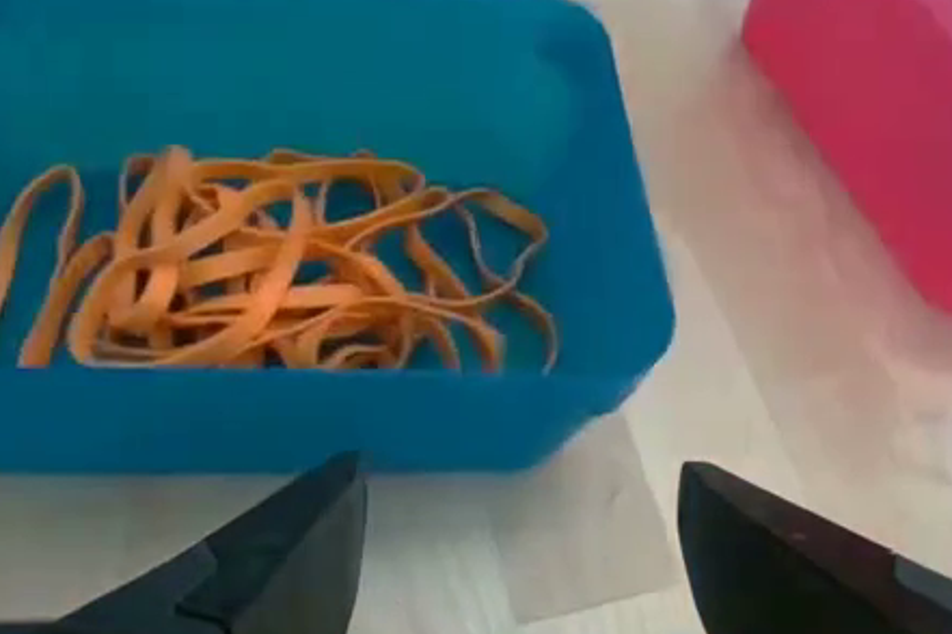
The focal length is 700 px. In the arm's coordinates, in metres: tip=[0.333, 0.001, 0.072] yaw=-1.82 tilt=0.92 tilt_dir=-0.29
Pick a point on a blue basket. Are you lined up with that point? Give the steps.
Blue basket: pixel (221, 412)
Where the gripper would land if lowered vertically: (487, 609)
Offset right in the image ≈ -0.064 m
Offset up in the image ≈ 0.032 m
Image right, in the arm's axes = (cos(yaw), sin(yaw)) = (cos(-1.82), sin(-1.82)) = (-0.247, -0.969)
Image up, in the arm's axes = (-sin(yaw), cos(yaw)) = (0.969, -0.247)
Move = offset right * image right + offset up * image up = -0.064 * (-0.247, -0.969) + 0.032 * (0.969, -0.247) = (0.047, 0.054) m
Goal = tip + move = (0.333, 0.001) + (0.047, 0.054) = (0.380, 0.055) m
Distance to move = sqrt(0.047^2 + 0.054^2) = 0.072 m
Lined up (within 0.02 m)? 0.072 >= 0.02, so no
